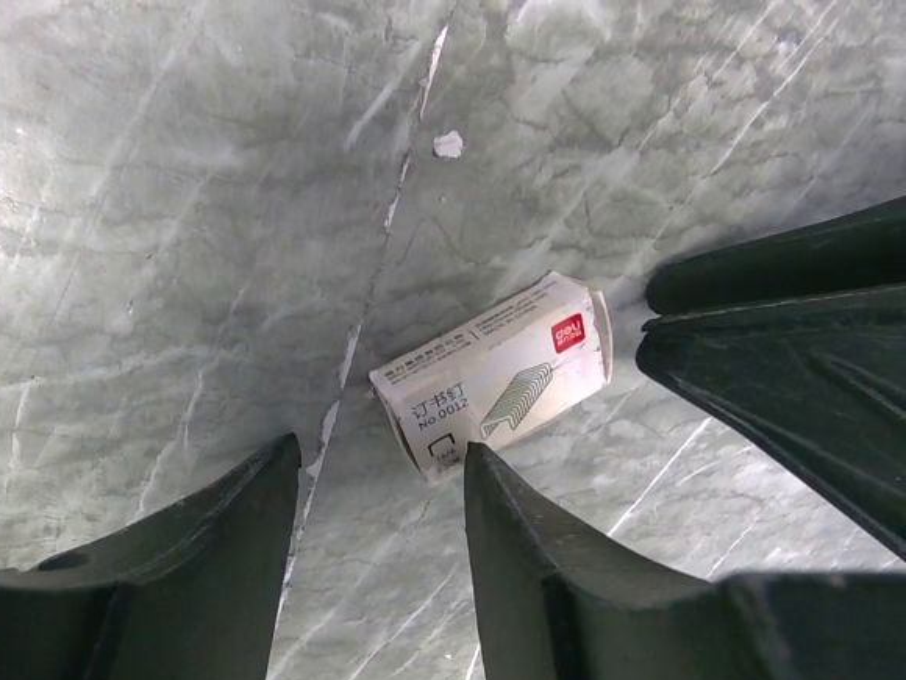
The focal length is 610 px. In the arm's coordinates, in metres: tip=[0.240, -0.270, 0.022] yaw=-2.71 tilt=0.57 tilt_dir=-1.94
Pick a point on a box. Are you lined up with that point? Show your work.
Box: at (525, 360)
Going straight down, the gripper lands at: (364, 429)
Error right in the picture ≈ 0.034 m
Error up in the picture ≈ 0.022 m
Picture right, in the arm's axes = (cos(yaw), sin(yaw)) = (cos(-2.71), sin(-2.71)) = (-0.908, -0.418)
Picture up, in the arm's axes = (-sin(yaw), cos(yaw)) = (0.418, -0.908)
Move = error right × picture right + error up × picture up = 0.034 × (-0.908, -0.418) + 0.022 × (0.418, -0.908) = (-0.022, -0.034) m
Goal = tip + move = (0.240, -0.270) + (-0.022, -0.034) = (0.218, -0.304) m
Distance to move = √((-0.022)² + (-0.034)²) = 0.040 m
Lined up (within 0.02 m)? 0.040 ≥ 0.02, so no
